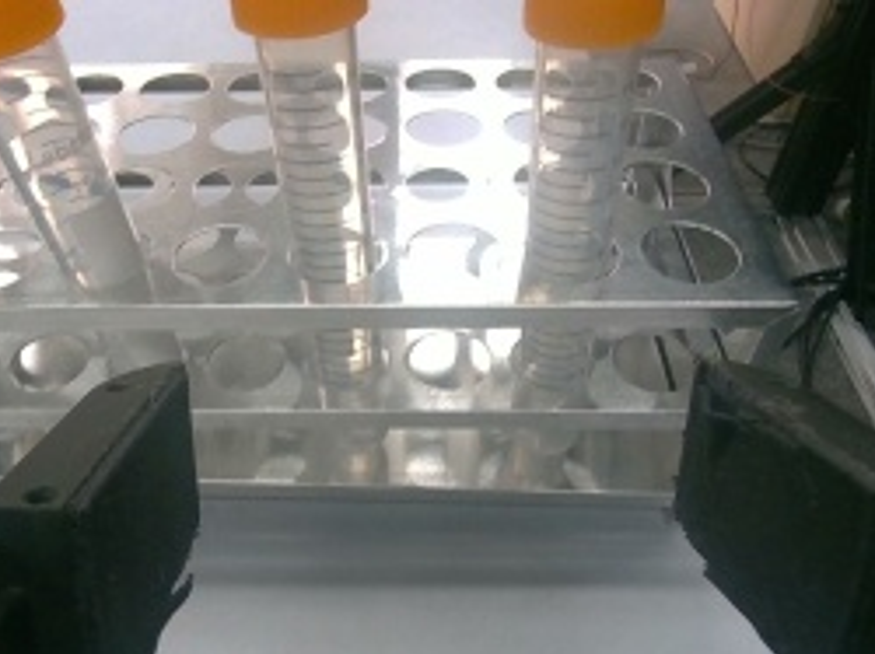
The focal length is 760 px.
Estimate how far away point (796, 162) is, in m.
1.37
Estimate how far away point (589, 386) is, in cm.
17.0
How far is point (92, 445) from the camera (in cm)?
8.0
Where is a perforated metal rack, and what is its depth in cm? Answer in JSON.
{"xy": [698, 288], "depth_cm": 14.4}
